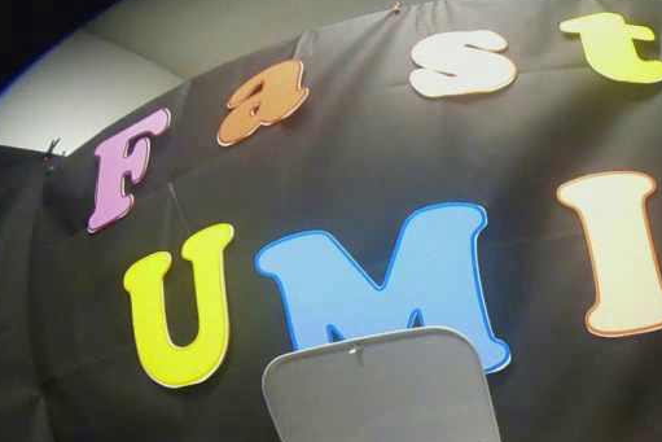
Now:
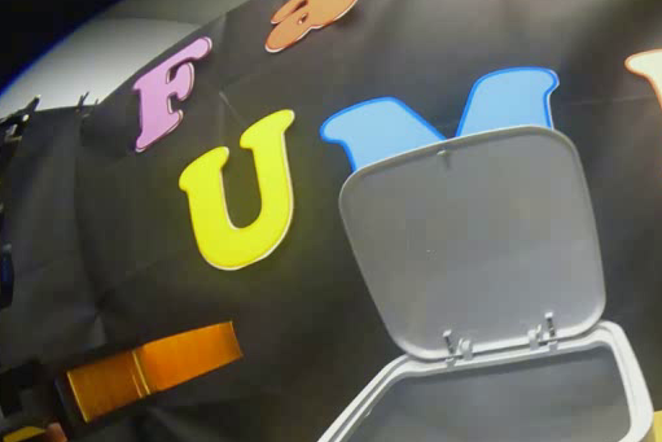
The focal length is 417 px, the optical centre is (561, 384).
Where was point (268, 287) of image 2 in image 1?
[205, 410]
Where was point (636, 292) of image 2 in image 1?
[558, 439]
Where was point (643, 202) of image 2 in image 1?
[563, 351]
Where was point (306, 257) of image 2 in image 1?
[239, 390]
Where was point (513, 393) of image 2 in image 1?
out of view
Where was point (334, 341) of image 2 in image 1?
out of view
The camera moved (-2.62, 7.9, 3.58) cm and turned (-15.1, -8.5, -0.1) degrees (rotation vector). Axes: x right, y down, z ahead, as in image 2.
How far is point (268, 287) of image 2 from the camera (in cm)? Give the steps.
Same point in image 1: (205, 410)
Lens distortion: too large to triangulate
Estimated depth ≈ 54.9 cm
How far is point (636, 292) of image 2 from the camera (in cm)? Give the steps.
Same point in image 1: (558, 439)
Lens distortion: too large to triangulate
Estimated depth ≈ 60.0 cm
